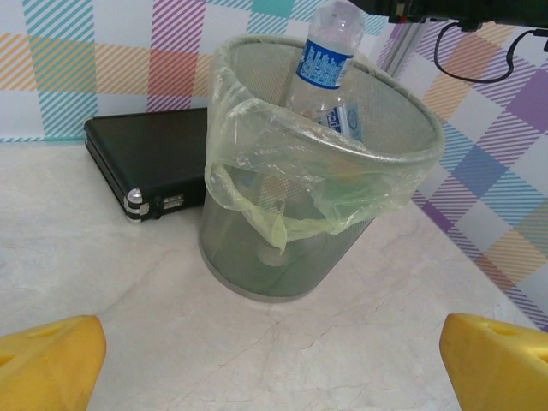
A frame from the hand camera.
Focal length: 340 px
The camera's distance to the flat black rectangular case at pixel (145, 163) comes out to 0.512 m.
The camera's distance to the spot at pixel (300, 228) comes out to 0.339 m.
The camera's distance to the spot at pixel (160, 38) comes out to 0.575 m.
